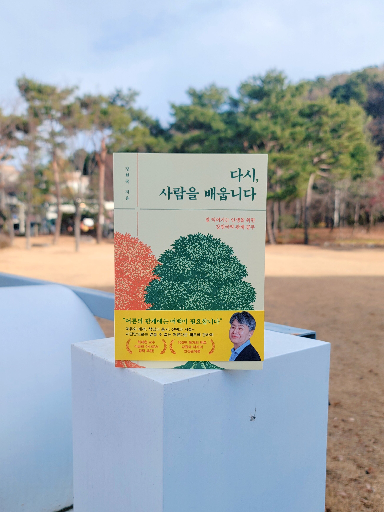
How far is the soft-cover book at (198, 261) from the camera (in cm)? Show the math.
Edges: (189, 154), (189, 368)
True size ≈ 21.2 cm
Size in pixels = 368 − 154 = 214 px
Focal length ≈ 370 px
Distance = focal length × true size ÷ size in pixels = 370 × 21.2 ÷ 214 = 36.7 cm
